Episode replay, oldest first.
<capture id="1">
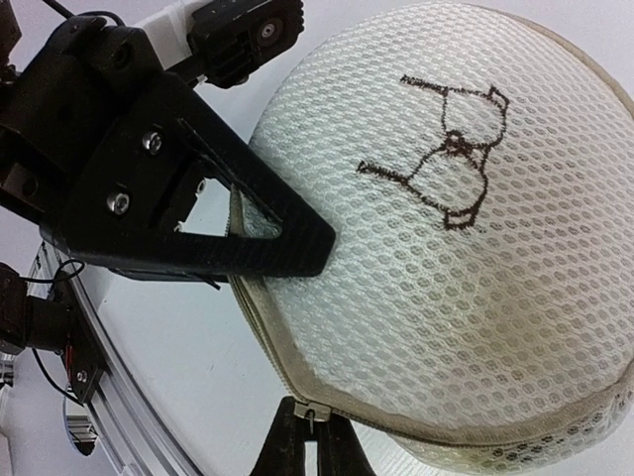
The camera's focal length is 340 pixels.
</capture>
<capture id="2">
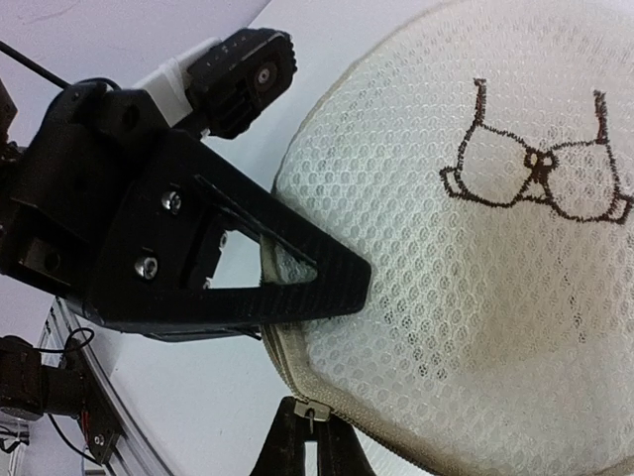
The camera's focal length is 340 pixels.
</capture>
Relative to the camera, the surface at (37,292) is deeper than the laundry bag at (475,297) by 354 millimeters.
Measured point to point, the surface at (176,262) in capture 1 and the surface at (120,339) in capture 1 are 307 millimeters apart.
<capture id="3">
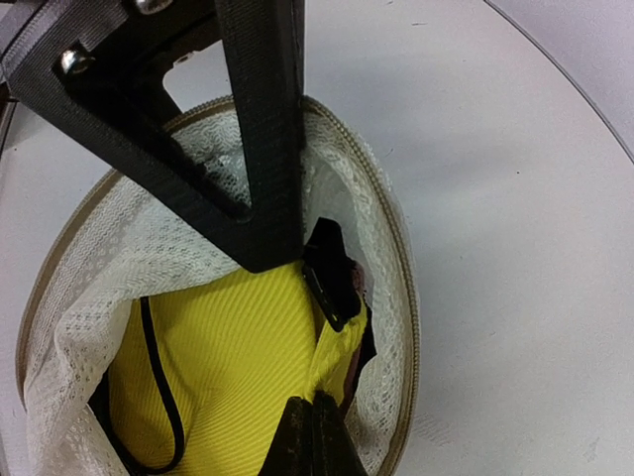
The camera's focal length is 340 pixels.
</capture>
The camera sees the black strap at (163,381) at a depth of 129 millimeters.
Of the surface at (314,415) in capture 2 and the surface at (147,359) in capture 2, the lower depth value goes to the surface at (314,415) in capture 2.
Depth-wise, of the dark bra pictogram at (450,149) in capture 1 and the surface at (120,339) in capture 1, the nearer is the dark bra pictogram at (450,149) in capture 1.
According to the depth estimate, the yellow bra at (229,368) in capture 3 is 118 millimeters from the camera.
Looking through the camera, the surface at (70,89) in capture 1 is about 74 millimeters away.
